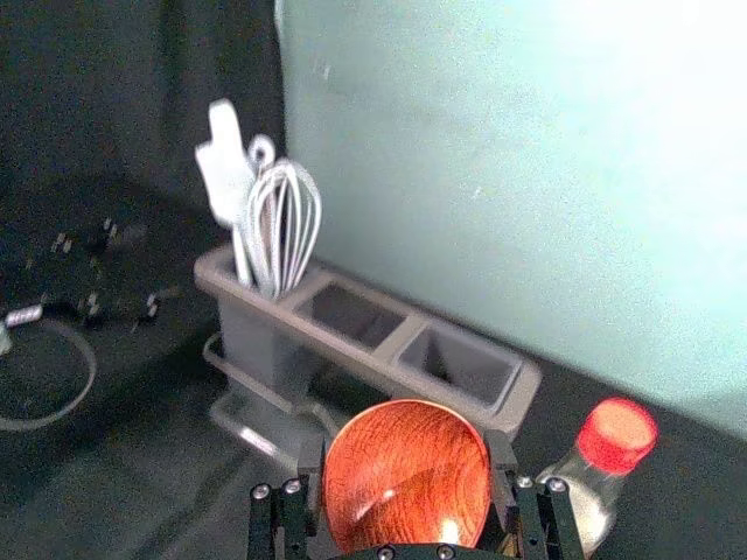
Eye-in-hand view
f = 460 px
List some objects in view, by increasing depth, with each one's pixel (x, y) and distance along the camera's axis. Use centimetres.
1. bottle with red cap: [619, 433], 22.6 cm
2. gray utensil holder: [395, 348], 27.2 cm
3. white spatula: [227, 172], 28.2 cm

